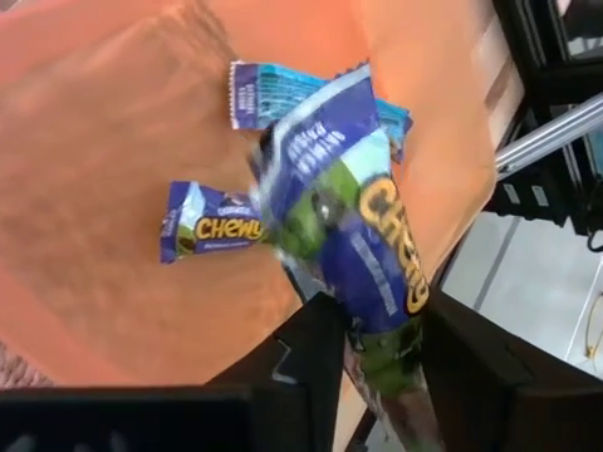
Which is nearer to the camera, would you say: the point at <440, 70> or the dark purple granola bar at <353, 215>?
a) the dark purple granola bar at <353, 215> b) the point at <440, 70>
a
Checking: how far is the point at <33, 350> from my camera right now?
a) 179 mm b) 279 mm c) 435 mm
a
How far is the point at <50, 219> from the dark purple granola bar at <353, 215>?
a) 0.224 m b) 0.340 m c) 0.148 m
c
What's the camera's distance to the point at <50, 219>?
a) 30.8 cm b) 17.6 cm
b
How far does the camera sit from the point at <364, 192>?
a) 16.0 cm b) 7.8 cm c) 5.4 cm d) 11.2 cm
b
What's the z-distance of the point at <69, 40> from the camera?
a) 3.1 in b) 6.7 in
b
